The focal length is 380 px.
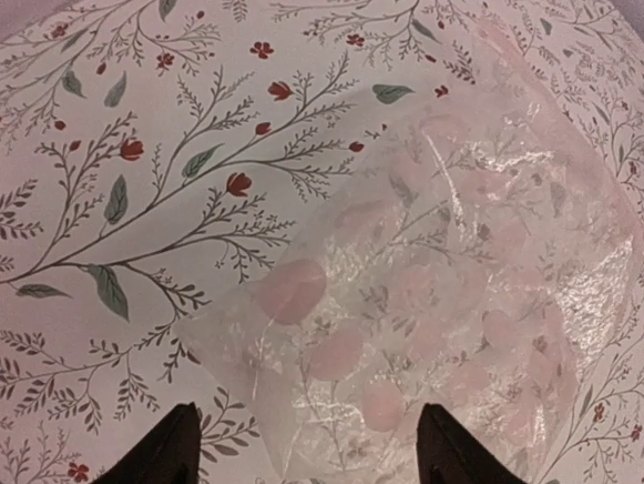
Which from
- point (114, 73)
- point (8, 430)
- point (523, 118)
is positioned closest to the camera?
point (8, 430)

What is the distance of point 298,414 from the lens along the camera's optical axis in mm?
196

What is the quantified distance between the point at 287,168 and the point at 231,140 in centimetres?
4.0

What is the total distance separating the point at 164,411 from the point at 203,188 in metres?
0.13

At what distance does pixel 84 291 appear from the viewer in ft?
0.62

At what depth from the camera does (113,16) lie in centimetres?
23.5

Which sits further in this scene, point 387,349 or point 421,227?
point 421,227

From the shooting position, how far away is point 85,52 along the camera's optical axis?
0.22 metres

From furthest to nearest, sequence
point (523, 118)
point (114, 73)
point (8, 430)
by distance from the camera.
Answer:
point (523, 118) > point (114, 73) > point (8, 430)

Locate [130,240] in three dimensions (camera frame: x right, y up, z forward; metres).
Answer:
(-0.111, 0.001, 0.201)

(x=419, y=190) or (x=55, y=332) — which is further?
(x=419, y=190)

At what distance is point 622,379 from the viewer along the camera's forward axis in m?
0.24

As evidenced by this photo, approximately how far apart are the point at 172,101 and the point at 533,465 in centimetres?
35.9

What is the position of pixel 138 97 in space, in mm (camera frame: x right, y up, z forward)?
(-124, 98, 222)

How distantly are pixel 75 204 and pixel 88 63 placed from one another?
0.11m

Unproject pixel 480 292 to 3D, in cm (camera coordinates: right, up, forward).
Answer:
(10.5, -3.4, 23.4)

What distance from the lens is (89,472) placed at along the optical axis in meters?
0.16

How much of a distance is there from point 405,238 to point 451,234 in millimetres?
34

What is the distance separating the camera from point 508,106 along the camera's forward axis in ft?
0.92

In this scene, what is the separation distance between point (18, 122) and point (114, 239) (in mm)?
128

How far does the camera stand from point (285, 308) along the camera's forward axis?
8.23 inches

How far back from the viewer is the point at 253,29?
25.1 cm
